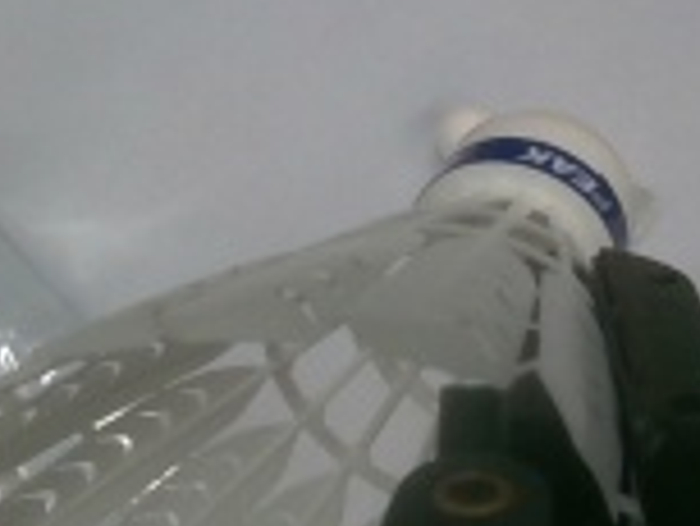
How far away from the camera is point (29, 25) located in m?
0.380

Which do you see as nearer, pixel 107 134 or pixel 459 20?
pixel 107 134

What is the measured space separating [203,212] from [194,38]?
0.069 m

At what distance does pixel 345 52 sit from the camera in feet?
1.276

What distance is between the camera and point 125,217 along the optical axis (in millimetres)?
363

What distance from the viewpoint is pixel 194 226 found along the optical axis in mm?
364

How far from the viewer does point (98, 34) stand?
381 millimetres

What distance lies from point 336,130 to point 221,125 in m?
0.042

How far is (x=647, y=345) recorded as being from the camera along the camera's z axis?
3.62 inches

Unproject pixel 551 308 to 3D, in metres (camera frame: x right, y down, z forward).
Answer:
(0.022, 0.005, 0.107)

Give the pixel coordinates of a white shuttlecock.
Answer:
[436,299]

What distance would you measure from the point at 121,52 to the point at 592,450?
32.9 centimetres

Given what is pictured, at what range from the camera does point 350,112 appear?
38.2 centimetres

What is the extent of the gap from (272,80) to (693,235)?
175mm

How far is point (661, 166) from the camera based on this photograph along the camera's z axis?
0.388 meters

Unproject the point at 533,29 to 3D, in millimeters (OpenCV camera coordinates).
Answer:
(76, -96, 400)
